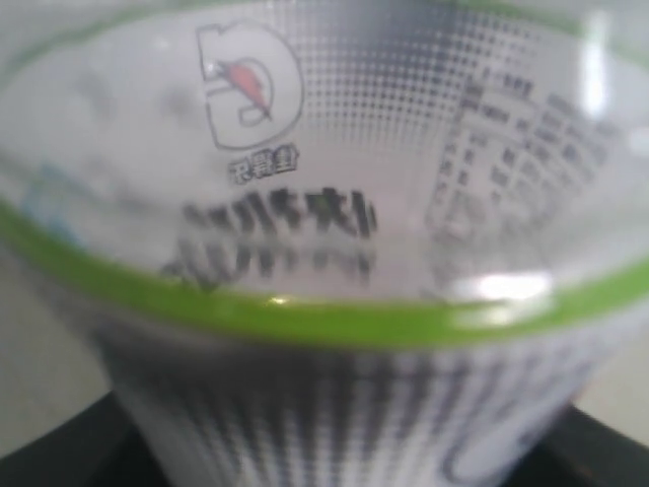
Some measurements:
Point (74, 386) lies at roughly 18 cm from the camera.
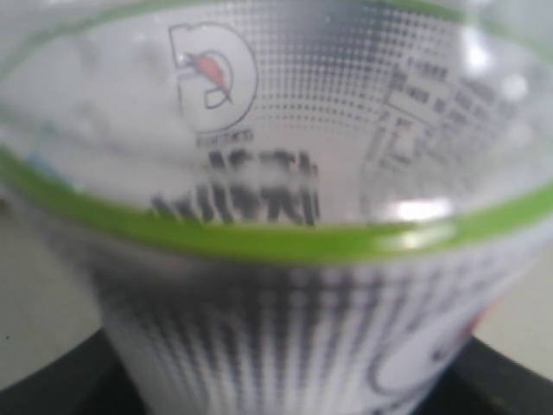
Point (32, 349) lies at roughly 18 cm from the camera.
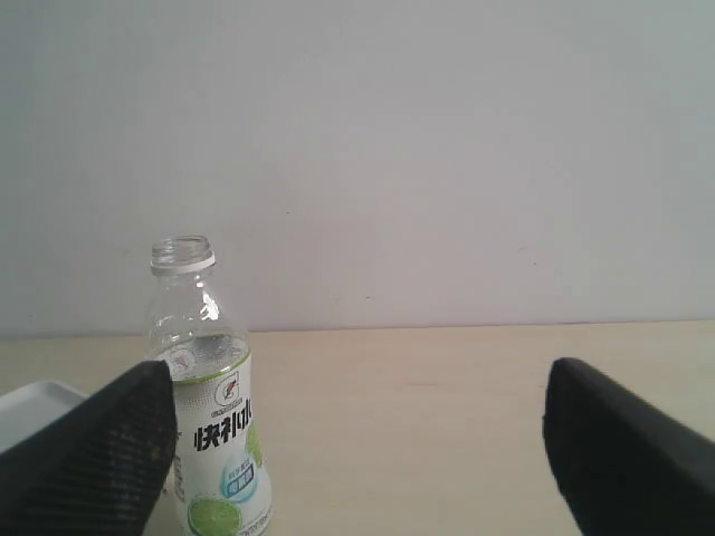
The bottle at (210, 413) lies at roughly 36 cm from the camera.
